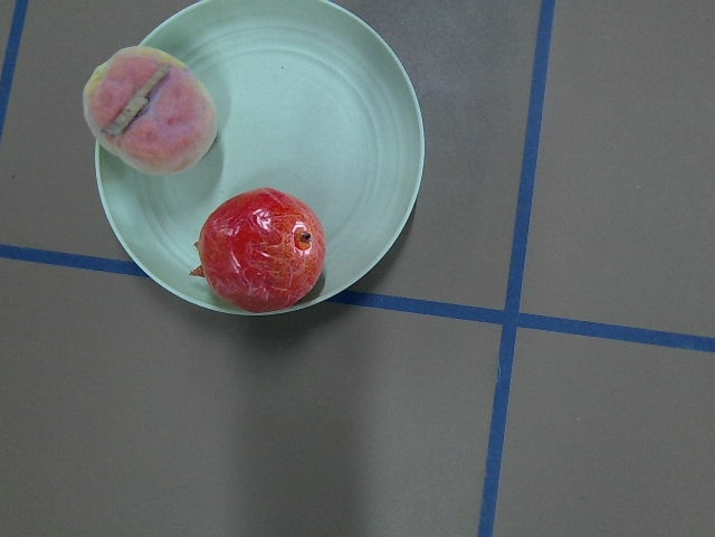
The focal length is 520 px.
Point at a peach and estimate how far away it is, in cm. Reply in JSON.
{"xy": [151, 109], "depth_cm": 31.9}
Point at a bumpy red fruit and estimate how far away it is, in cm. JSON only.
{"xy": [263, 248], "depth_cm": 30.6}
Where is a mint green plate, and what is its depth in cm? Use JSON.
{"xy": [325, 113], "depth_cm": 38.4}
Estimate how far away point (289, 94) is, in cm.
38.6
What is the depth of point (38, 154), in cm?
39.7
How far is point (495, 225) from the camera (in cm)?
37.7
